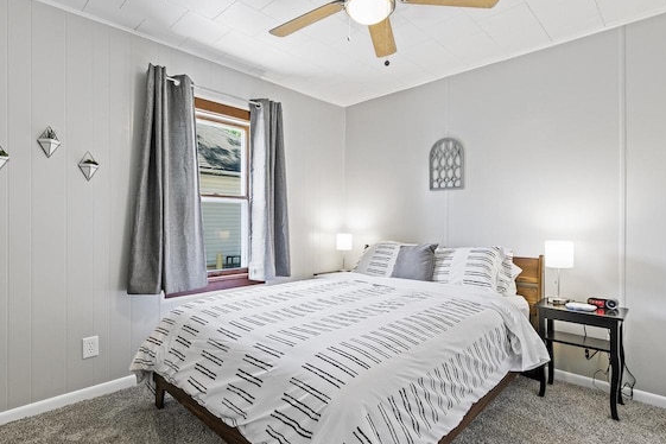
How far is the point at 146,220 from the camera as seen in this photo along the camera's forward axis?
274 cm

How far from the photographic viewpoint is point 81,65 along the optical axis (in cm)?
252

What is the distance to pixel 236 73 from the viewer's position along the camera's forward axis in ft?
11.1

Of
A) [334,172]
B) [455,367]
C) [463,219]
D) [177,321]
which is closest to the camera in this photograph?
[455,367]

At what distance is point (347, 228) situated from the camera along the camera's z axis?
14.6 ft

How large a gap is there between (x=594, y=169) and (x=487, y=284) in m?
1.17

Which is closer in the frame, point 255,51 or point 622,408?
point 622,408

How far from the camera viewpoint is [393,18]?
250 centimetres

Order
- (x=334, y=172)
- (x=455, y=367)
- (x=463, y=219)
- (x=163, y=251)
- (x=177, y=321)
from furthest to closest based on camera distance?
(x=334, y=172), (x=463, y=219), (x=163, y=251), (x=177, y=321), (x=455, y=367)

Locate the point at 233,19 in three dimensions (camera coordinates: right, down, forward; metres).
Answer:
(-0.69, -1.41, 2.54)

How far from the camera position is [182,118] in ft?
9.45

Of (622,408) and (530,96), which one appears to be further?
(530,96)

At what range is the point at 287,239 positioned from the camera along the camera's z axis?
144 inches

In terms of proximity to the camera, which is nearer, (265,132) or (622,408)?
(622,408)

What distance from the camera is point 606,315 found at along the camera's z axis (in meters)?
2.30

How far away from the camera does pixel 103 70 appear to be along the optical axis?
262cm

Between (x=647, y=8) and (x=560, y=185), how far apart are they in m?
1.25

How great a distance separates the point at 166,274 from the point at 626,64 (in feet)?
11.9

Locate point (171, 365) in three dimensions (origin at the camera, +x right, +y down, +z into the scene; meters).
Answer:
(-0.88, 0.78, 2.05)

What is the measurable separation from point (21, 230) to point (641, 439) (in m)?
3.80

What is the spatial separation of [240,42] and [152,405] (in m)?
2.67

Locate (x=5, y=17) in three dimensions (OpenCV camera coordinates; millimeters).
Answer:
(-1970, -1233, 2223)

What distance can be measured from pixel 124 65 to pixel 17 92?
69 cm
